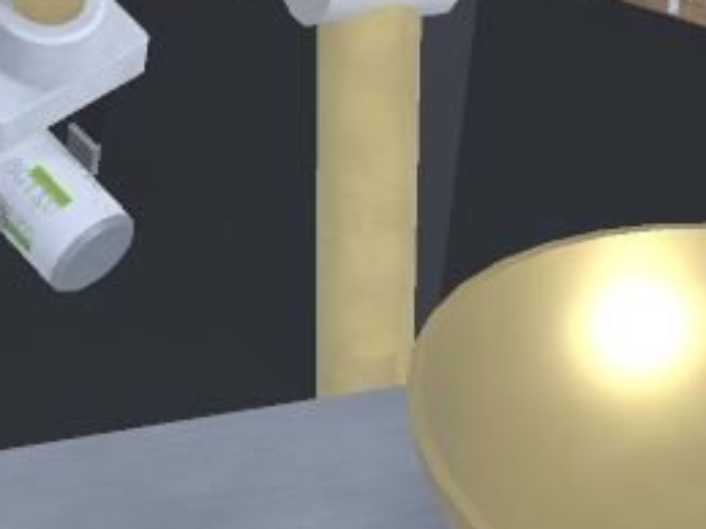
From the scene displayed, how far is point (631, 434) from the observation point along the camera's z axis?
0.421 meters

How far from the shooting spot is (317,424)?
44.0cm

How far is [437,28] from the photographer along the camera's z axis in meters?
2.182

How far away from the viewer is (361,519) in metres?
0.407

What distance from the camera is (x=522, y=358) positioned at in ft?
1.340

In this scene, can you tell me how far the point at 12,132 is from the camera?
1.048m

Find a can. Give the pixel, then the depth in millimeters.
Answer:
(53, 211), 1148 millimeters

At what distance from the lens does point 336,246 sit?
75.8cm

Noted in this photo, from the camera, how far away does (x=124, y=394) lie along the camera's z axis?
2.562 metres
